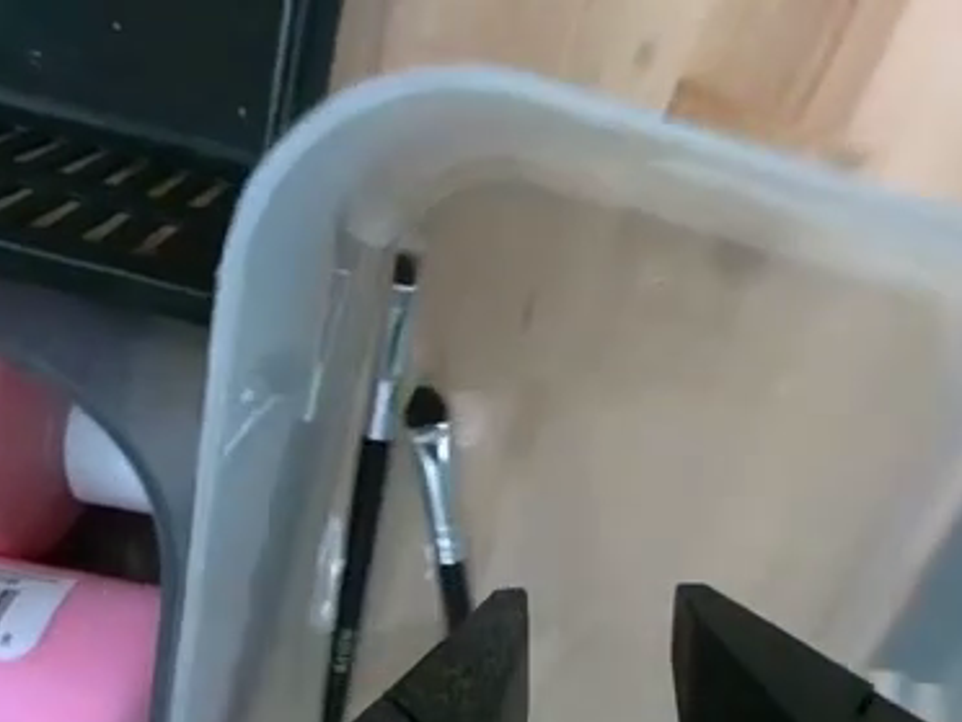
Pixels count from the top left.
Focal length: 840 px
Input: Is the silver ferrule at [433, 438] higher or lower than the gripper's aim point in the wrist camera, and by what distance?
Output: Up by 0.3 centimeters
Input: left or right for the silver ferrule at [433, 438]
Output: Left
Input: How much approach distance remains between the fingertips and the thin brush at [394, 350]?
Output: Roughly 6.7 centimeters
Input: to point at the thin brush at [394, 350] how must the gripper move in left right and up down
Output: Left by 3.6 centimeters; up by 2.2 centimeters
Input: What's the approach-axis offset to the silver ferrule at [433, 438] from the fingertips?
Output: Roughly 6.9 centimeters
